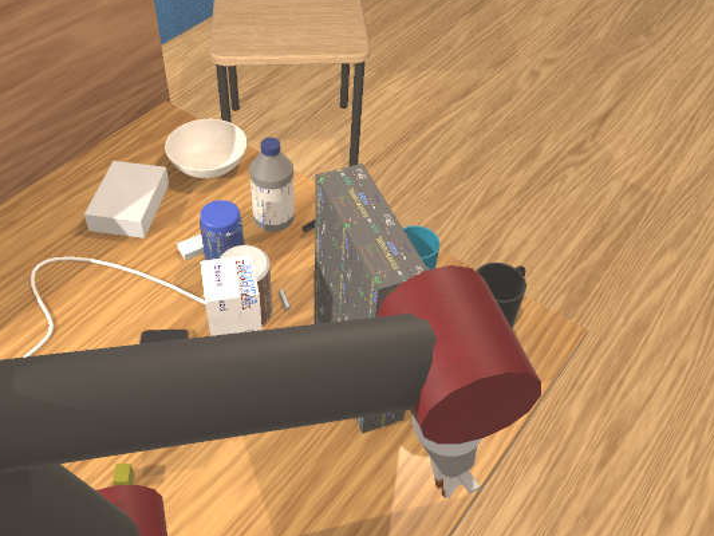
The jar near <220, 228> — depth? (in cm)
approx. 105.7cm
Measure how much further back the bowl near <205, 148> is relative to the point at <181, 331>. (in cm)
approx. 27.7cm
Distance from camera to the point at <418, 387>: does it exceed 30cm?
yes
hey which is further back, the box near <127, 198> or the point at <655, 433>
the point at <655, 433>
Which is farther from the spot the photo was taken from, the point at <682, 524> or the point at <126, 122>?
the point at <682, 524>
I'm trying to figure out if the point at <68, 516> or the point at <213, 261> is closer to the camera. Which?
the point at <68, 516>
How far does the bowl near <205, 148> sit from the jar near <220, 228>? (in cm)
approx. 32.9cm
